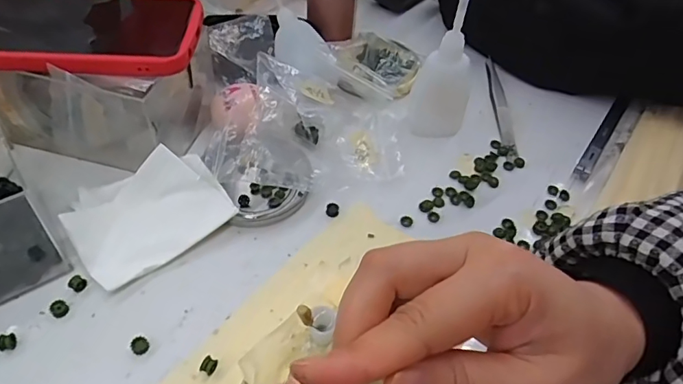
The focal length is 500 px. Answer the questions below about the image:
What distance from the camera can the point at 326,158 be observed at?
1.188 ft

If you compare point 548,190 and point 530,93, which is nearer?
point 548,190

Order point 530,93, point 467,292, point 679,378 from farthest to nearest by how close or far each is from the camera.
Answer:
point 530,93 > point 679,378 > point 467,292

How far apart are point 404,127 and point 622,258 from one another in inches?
7.53

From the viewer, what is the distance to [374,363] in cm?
16.0

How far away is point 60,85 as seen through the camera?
0.303 m

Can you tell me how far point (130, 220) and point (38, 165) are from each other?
0.097m

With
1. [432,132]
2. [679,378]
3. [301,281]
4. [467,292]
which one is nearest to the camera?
[467,292]

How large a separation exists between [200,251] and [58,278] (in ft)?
0.265

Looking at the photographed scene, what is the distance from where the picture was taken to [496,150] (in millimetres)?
382

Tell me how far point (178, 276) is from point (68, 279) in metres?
0.062

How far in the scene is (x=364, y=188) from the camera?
347mm

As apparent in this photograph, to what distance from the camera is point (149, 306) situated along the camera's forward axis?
28.0 cm

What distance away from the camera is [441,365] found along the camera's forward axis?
0.168m

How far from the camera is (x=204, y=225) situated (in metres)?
0.309

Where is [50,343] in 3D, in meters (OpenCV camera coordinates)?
(-0.155, 0.081, 0.263)

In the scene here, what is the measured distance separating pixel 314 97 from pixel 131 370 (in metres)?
0.212

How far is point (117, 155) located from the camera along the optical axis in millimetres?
343

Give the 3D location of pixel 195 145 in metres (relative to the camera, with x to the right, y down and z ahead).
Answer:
(-0.111, -0.035, 0.379)

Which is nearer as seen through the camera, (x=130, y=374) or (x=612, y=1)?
(x=130, y=374)

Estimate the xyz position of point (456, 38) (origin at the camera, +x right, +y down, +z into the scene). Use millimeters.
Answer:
(78, -104, 338)

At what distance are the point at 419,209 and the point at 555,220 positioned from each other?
9.3 cm
